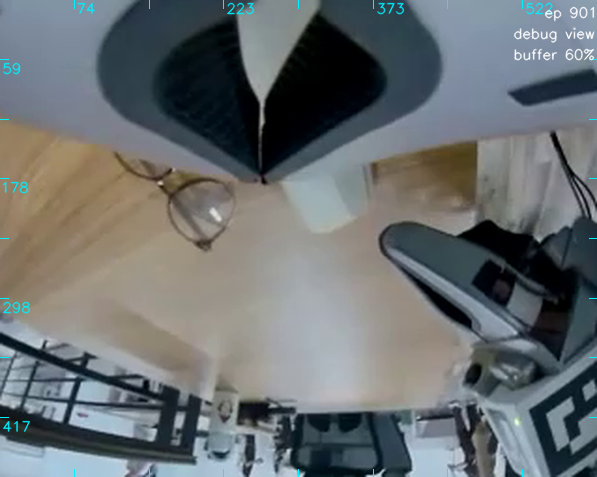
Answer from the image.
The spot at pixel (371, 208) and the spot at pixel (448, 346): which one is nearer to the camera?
The spot at pixel (371, 208).
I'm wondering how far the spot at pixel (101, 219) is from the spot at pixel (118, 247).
4.3 cm.
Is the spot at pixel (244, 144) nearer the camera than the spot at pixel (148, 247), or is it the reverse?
The spot at pixel (244, 144).
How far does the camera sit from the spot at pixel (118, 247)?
27.7 cm.
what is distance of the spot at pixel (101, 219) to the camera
24.7 cm.
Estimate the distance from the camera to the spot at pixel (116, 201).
23.2 cm.
